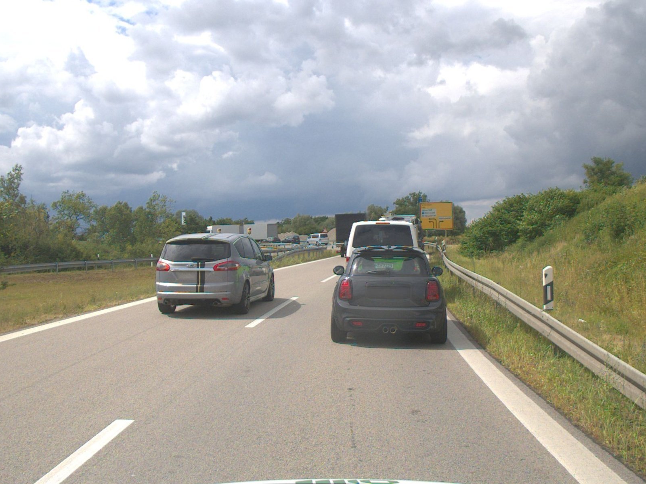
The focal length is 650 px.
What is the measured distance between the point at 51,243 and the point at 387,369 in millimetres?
57737

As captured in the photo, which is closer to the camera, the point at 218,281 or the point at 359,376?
the point at 359,376

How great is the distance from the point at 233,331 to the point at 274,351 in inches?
81.7

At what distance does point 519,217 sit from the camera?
173 feet

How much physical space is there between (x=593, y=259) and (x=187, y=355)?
1757 centimetres

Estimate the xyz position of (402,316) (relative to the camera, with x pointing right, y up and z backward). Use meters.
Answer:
(1.13, -1.01, -9.29)

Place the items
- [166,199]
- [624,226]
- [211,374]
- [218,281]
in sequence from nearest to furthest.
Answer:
[211,374], [218,281], [624,226], [166,199]

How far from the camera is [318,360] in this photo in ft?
27.3

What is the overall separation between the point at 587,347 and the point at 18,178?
6805 cm

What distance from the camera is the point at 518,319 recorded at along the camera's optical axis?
11162 mm

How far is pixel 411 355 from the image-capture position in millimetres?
8759

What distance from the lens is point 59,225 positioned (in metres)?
71.3

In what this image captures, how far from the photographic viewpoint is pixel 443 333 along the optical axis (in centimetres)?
948

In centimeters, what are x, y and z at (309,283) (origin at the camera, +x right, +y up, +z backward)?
(-45, -136, -2228)

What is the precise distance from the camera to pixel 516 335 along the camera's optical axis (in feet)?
31.7

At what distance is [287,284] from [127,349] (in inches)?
502

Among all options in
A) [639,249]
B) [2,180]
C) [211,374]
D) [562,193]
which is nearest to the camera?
[211,374]

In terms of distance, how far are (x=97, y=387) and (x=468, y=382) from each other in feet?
12.9

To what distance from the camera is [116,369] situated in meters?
7.66

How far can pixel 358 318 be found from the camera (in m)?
9.37

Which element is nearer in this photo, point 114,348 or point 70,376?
point 70,376

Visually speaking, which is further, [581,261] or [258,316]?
[581,261]

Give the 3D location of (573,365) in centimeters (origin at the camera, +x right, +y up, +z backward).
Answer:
(282, -133, -738)
